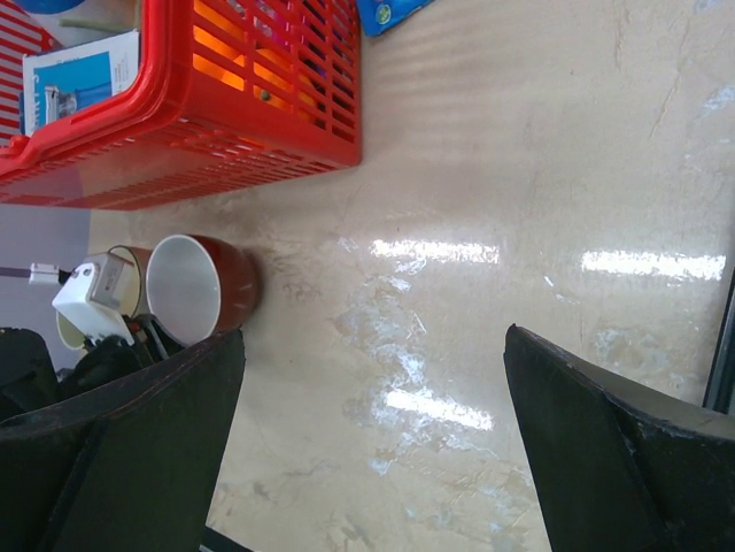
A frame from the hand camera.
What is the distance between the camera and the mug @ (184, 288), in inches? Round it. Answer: 20 in
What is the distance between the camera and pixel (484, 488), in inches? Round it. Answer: 14 in
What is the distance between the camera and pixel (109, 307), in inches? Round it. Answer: 14 in
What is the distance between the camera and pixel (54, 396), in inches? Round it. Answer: 12 in
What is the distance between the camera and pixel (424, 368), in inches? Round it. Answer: 16 in
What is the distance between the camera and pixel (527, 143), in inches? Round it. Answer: 14 in
